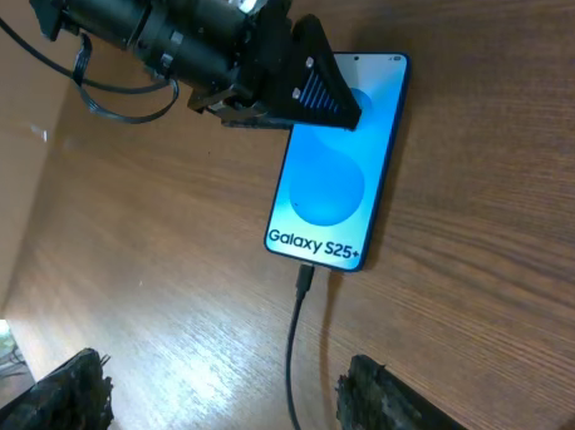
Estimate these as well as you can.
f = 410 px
Prompt: How far in the gripper's pointing direction does the phone seen at (x=335, y=157) lie beyond the fingertips?
Response: 8.8 inches more.

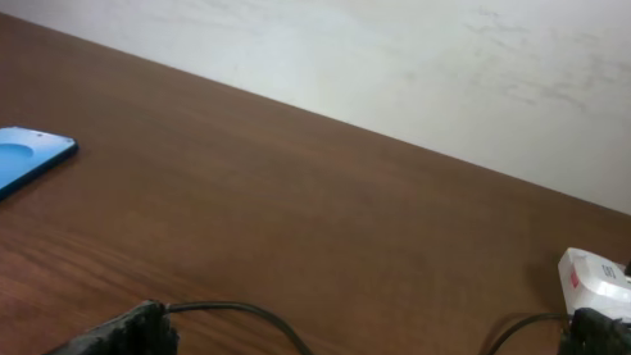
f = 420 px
Prompt: How far in the gripper's pointing direction does the phone seen at (x=14, y=153) lie beyond the fingertips?
Response: 10.9 inches more.

